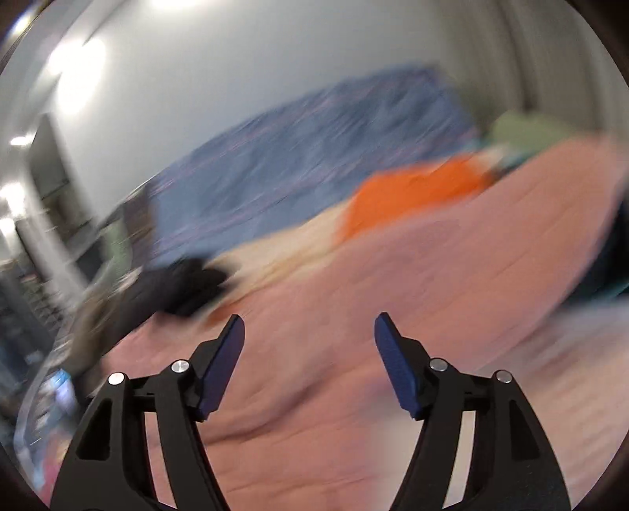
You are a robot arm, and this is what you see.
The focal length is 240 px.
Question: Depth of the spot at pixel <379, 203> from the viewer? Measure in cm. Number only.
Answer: 45.4

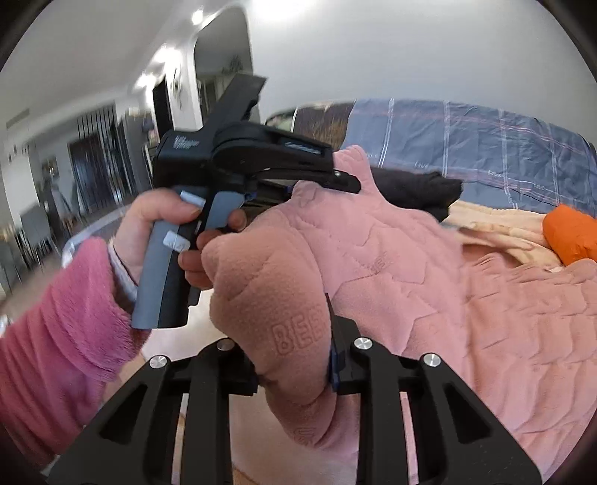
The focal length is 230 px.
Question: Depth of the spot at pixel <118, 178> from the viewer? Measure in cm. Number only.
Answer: 326.5

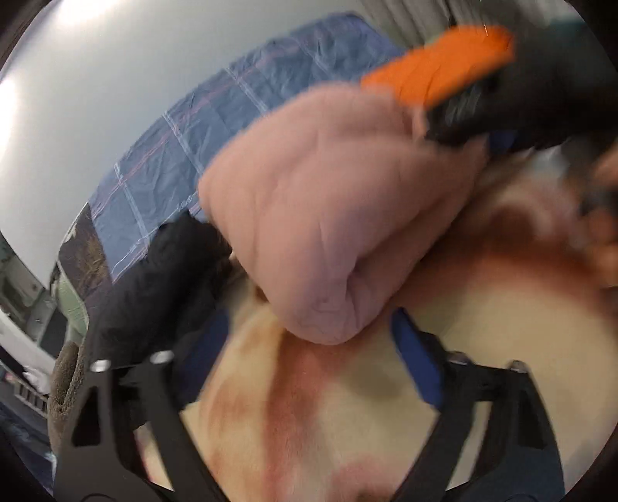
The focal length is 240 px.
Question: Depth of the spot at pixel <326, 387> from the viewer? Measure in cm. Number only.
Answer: 13.5

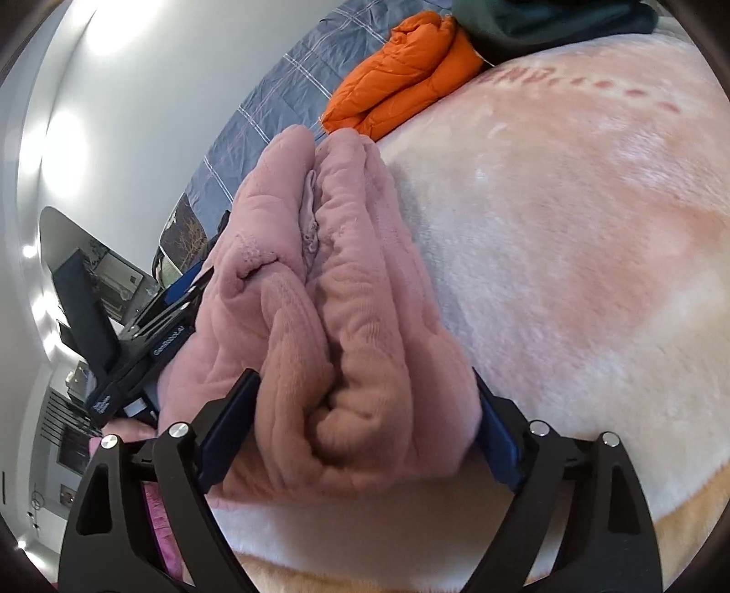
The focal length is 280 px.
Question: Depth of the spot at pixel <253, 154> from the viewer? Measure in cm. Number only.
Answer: 102.3

